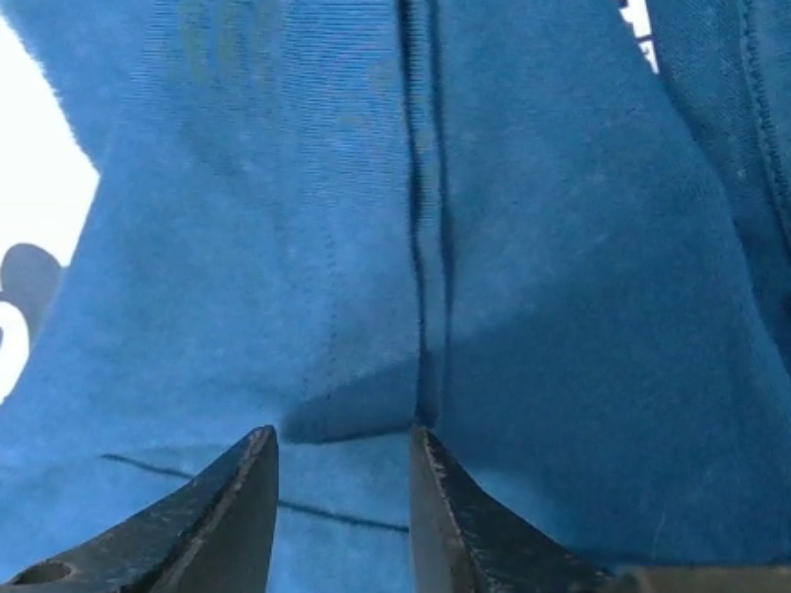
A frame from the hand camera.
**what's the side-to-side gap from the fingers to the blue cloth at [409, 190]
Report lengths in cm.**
right: 1.3 centimeters

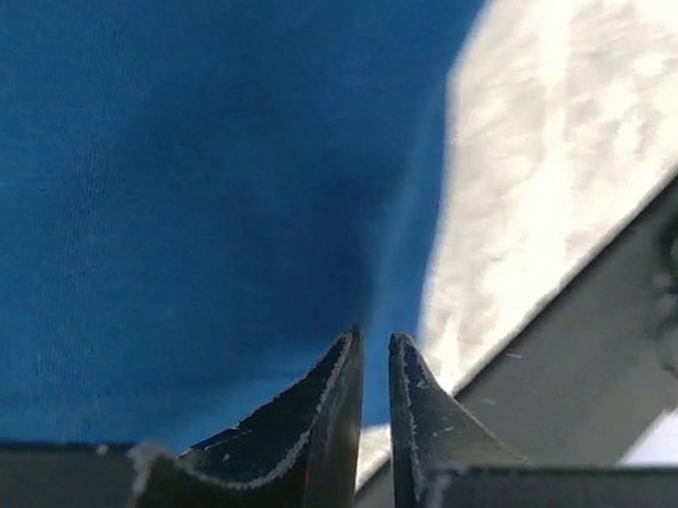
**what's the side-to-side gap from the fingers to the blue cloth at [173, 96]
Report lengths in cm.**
left: 3.9 centimeters

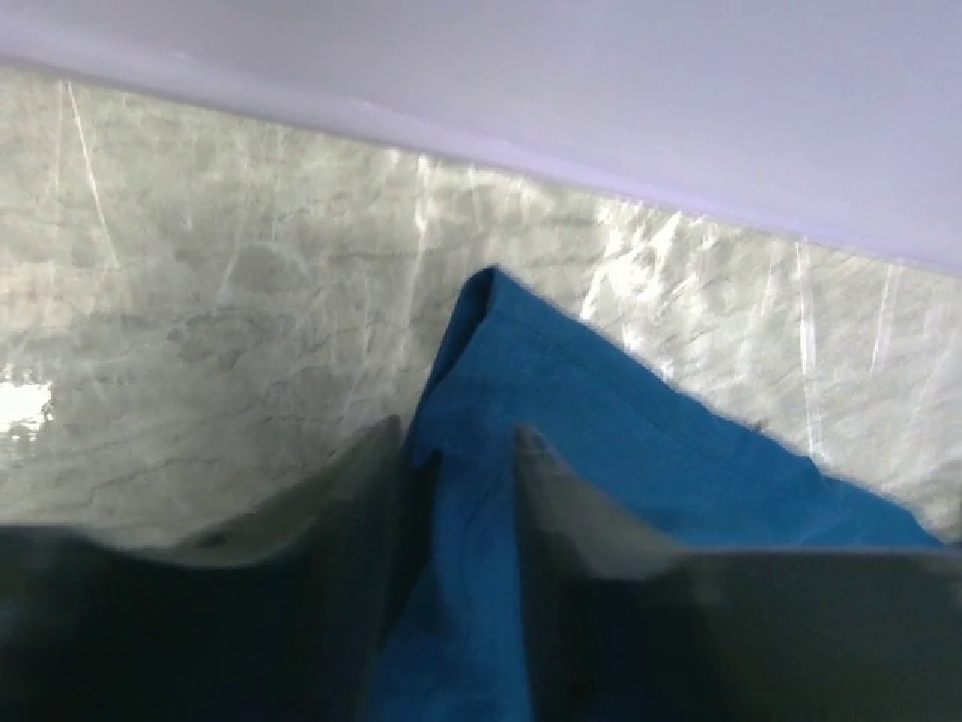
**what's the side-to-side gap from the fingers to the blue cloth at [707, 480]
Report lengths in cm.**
right: 9.3 centimeters

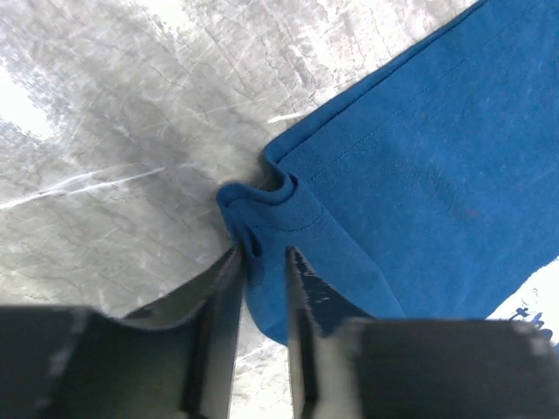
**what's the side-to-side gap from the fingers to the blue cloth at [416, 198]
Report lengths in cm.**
right: 8.8 centimeters

